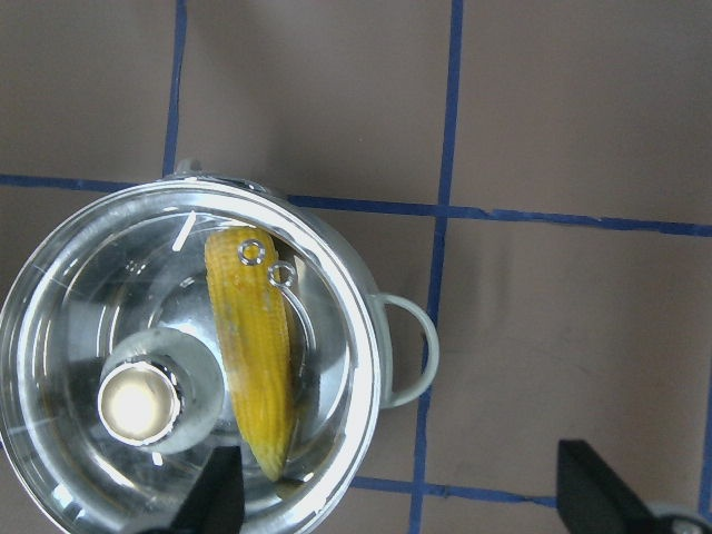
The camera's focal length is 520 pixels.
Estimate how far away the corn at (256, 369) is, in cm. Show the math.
Physical size ≈ 18.1 cm
Opposite edges: (235, 227), (274, 480)
Apparent size = √((274 − 235)² + (480 − 227)²) = 256 px
Depth = focal length × physical size / apparent size = 520 × 18.1 / 256 = 36.8 cm
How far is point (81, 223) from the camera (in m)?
0.321
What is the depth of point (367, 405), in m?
0.317
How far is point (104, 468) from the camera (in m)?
0.353
